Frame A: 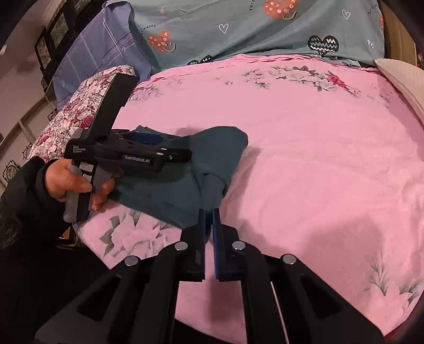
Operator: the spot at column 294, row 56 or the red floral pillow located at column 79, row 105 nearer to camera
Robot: Should be the spot at column 294, row 56.
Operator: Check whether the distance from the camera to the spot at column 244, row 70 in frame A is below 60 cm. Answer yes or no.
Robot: yes
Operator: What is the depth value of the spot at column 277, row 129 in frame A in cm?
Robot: The camera is 23.2 cm from the spot at column 277, row 129 in frame A.
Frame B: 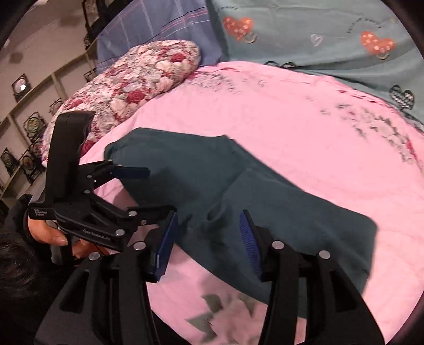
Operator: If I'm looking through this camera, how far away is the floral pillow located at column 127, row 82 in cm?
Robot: Close to 49.4 cm.
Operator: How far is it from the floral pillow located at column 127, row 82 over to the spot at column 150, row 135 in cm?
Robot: Looks like 34.0 cm.
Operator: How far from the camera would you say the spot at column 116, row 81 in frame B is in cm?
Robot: 52.8 cm.
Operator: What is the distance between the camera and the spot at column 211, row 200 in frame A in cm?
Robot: Maybe 14.6 cm.
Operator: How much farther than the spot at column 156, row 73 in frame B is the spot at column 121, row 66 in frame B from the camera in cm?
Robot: 10.4 cm farther.
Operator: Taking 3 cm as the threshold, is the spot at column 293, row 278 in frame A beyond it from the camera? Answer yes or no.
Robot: yes
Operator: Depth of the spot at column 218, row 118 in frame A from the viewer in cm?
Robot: 30.1 cm, roughly.
